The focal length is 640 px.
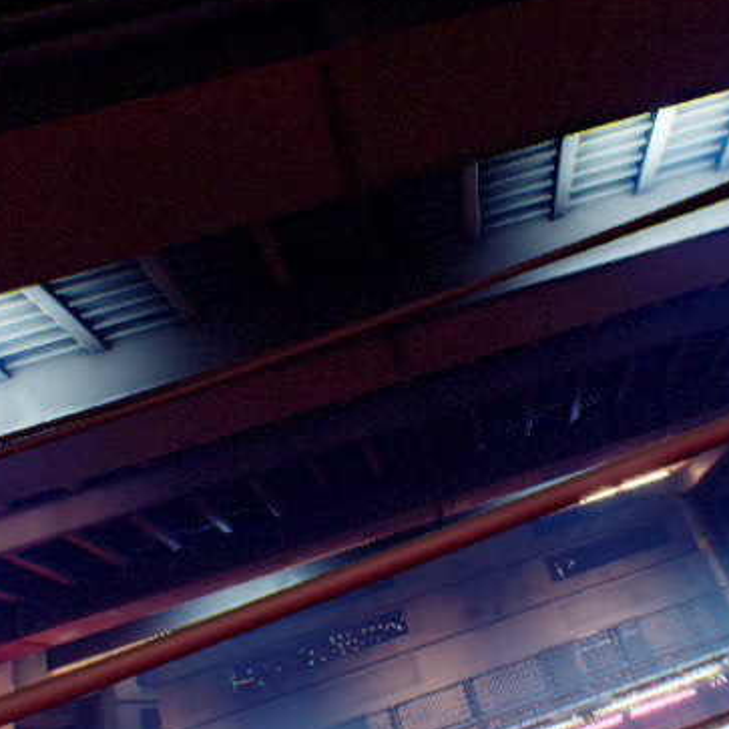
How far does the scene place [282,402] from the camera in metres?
13.0

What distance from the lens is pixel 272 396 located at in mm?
12756

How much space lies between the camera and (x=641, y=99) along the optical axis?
332 inches

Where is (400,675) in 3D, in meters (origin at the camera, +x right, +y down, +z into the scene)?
(2.37, 19.17, 38.54)

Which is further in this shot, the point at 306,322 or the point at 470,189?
the point at 306,322

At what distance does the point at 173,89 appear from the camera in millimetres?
7079

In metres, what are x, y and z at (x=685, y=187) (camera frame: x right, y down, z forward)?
(6.34, -3.48, 12.05)

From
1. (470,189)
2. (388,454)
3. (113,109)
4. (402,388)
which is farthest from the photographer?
(388,454)

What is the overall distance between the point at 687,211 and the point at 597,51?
5.63m

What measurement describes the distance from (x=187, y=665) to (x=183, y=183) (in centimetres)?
4002

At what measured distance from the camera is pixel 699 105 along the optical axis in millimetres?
10959

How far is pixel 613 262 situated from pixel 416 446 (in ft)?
36.3

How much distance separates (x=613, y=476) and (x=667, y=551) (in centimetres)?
4393

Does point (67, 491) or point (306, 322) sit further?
point (67, 491)

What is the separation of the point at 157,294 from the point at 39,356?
8.55 ft

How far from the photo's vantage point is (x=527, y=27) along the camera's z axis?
7.22 metres

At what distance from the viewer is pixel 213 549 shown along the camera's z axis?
72.2 feet

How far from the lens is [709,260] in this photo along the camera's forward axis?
12.4 m

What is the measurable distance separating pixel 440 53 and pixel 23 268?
5.64 meters

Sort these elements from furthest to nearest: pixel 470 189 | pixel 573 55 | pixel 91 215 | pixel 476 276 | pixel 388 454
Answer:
pixel 388 454, pixel 476 276, pixel 470 189, pixel 91 215, pixel 573 55

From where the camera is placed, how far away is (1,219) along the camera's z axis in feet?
26.2

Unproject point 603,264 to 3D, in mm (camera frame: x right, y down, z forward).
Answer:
(4497, -1875, 11586)
